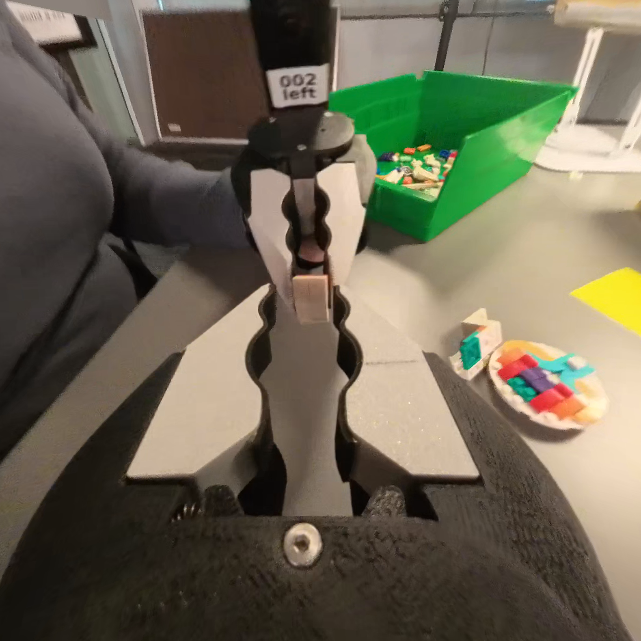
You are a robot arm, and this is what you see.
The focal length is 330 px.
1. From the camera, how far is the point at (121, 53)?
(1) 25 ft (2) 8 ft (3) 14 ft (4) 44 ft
2
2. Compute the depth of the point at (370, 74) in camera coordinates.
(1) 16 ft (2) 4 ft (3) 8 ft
3
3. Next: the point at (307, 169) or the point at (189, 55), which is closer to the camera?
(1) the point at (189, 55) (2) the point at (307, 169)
2
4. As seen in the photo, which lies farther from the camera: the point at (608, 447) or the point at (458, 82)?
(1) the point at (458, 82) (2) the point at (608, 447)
1
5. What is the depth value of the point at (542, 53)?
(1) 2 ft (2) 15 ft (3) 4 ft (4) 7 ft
4
